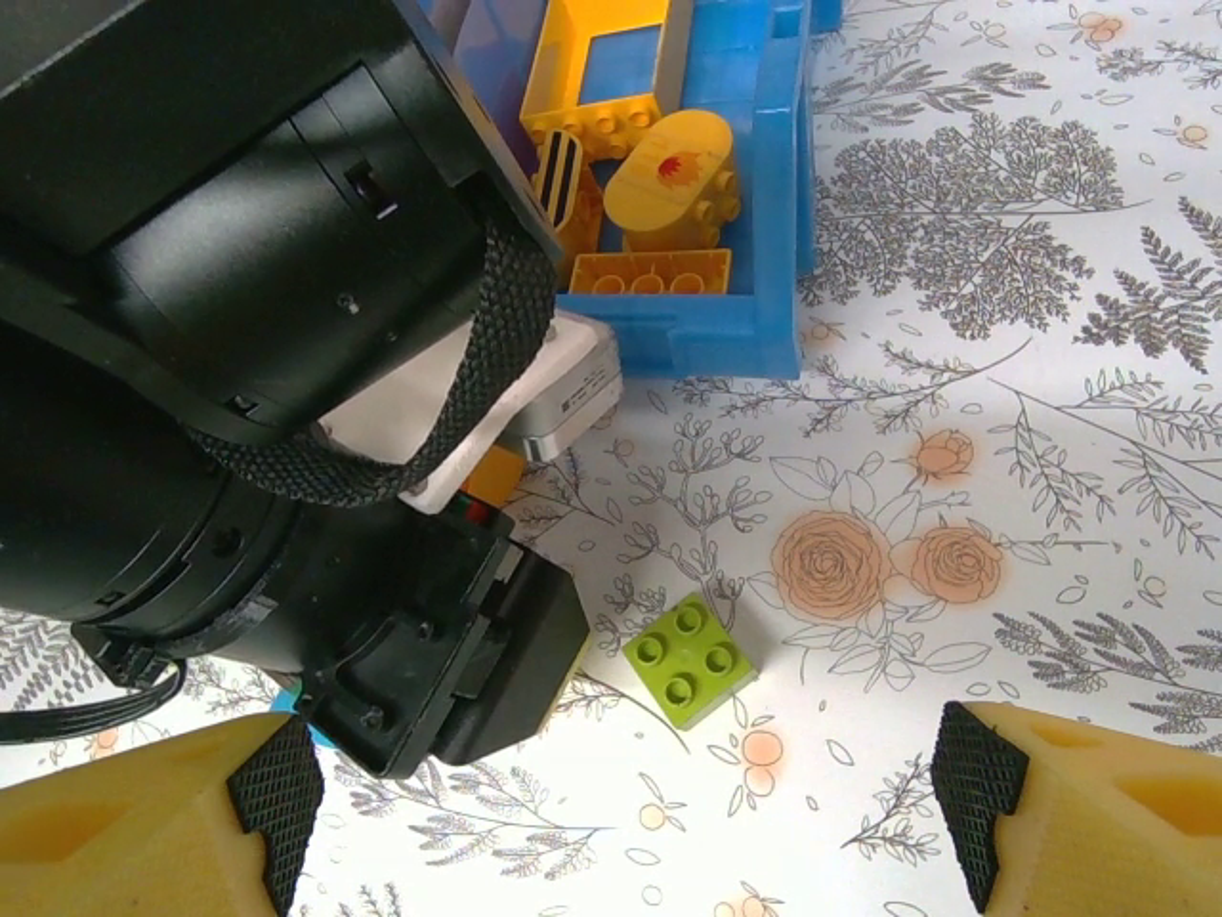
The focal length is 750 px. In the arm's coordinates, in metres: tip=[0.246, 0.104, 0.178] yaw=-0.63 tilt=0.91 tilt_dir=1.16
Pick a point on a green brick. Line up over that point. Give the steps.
Green brick: pixel (690, 654)
Where the gripper would land: (766, 777)
Gap right in the picture ≈ -0.018 m
Gap up in the picture ≈ 0.036 m
Picture right, in the arm's axes = (cos(yaw), sin(yaw)) = (cos(-0.63), sin(-0.63)) = (0.808, -0.589)
Picture up, in the arm's axes = (-sin(yaw), cos(yaw)) = (0.589, 0.808)
Move = gap right × picture right + gap up × picture up = -0.018 × (0.808, -0.589) + 0.036 × (0.589, 0.808) = (0.007, 0.040) m
Target = tip + move = (0.246, 0.104) + (0.007, 0.040) = (0.253, 0.144) m
Length of the move = √(0.007² + 0.040²) = 0.041 m
Lined up before the move (within 0.02 m)? 0.041 ≥ 0.02, so no
